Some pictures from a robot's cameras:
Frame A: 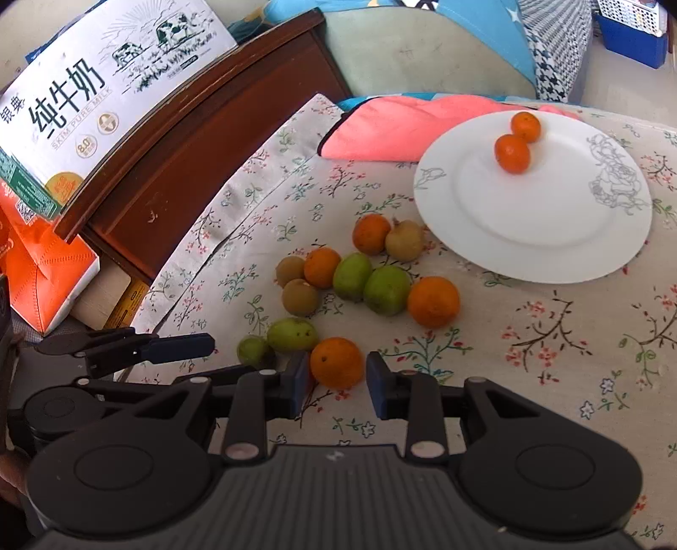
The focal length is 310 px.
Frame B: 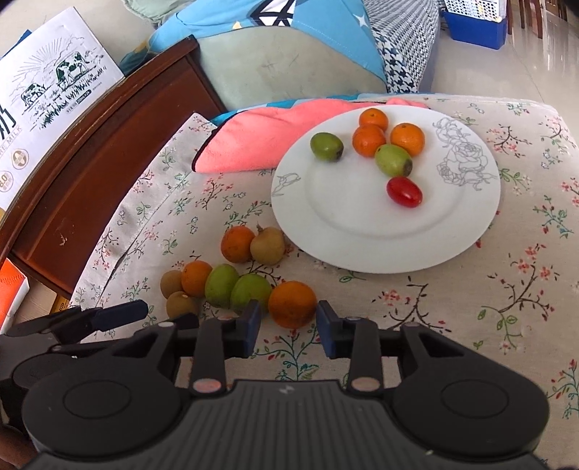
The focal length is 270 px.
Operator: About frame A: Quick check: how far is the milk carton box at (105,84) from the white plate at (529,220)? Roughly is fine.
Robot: About 50 cm apart.
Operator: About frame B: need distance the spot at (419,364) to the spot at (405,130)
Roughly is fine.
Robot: Estimated: 21 cm.
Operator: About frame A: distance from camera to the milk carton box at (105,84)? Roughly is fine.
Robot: Close to 27 cm.
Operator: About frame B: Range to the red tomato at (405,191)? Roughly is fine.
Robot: Approximately 18 cm.
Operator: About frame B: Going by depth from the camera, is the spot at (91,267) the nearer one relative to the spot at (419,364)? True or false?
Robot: False
